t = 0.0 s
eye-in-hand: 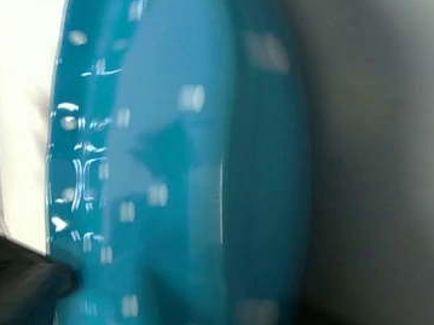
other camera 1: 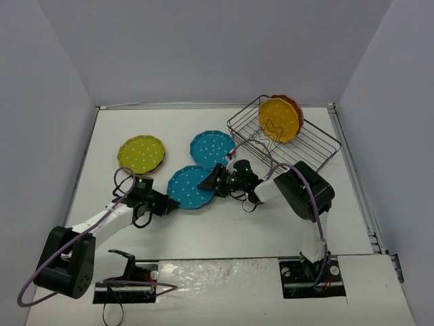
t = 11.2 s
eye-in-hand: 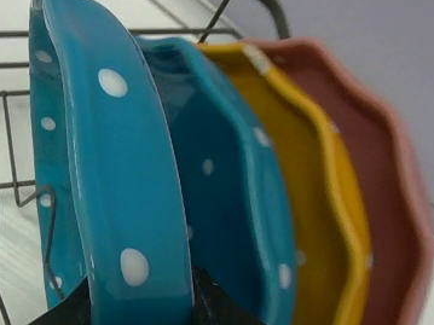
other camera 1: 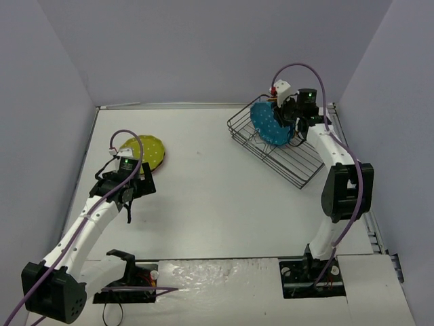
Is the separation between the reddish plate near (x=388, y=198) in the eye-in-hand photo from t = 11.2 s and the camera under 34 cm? yes
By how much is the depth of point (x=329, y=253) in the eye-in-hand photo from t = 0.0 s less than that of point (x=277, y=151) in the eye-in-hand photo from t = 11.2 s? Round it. 7 cm
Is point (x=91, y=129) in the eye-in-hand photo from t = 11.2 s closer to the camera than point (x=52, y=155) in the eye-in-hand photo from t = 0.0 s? yes
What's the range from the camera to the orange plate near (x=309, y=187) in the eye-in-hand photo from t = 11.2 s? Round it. 18 cm
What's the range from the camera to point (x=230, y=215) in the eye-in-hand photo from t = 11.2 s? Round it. 16 cm
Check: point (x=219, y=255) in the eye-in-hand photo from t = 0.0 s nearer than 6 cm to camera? no
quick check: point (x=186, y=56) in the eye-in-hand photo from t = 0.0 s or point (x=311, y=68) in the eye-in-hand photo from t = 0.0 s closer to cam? point (x=311, y=68) in the eye-in-hand photo from t = 0.0 s
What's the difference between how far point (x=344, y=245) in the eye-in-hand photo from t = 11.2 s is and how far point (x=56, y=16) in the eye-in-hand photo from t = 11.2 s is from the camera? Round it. 5 cm
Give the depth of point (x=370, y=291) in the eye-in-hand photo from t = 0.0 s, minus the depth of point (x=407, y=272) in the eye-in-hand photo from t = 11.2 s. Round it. -7 cm
